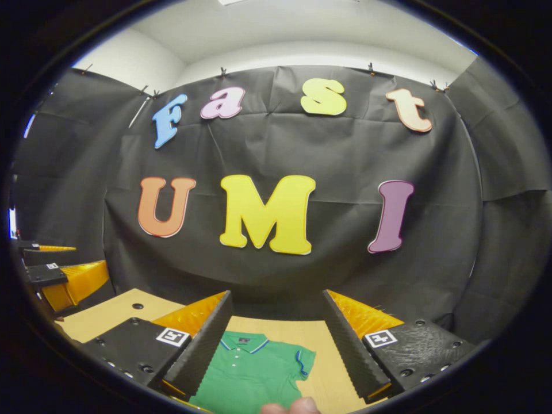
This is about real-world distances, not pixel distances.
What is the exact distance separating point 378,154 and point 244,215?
1.969ft

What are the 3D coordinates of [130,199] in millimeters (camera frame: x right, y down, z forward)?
(-746, -52, 730)

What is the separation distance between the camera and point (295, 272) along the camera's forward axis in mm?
637

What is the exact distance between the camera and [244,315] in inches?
26.07

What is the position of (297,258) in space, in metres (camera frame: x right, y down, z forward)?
(0.077, 0.209, 0.636)

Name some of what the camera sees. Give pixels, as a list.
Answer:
- tabletop [134, 306]
- shirt [248, 373]

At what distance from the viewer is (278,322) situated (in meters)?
0.608

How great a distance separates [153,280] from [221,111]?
102.1cm

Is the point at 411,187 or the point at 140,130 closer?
the point at 411,187

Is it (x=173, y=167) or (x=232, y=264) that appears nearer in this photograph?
(x=232, y=264)

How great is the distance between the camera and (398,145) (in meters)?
0.618

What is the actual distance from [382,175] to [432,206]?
0.900 ft

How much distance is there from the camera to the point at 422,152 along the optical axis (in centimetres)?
57.5

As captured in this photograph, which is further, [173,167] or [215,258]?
[173,167]

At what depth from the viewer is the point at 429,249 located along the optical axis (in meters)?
0.541

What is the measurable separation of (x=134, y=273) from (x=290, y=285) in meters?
0.829

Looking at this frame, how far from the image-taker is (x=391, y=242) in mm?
584

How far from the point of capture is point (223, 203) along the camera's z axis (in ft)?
2.320
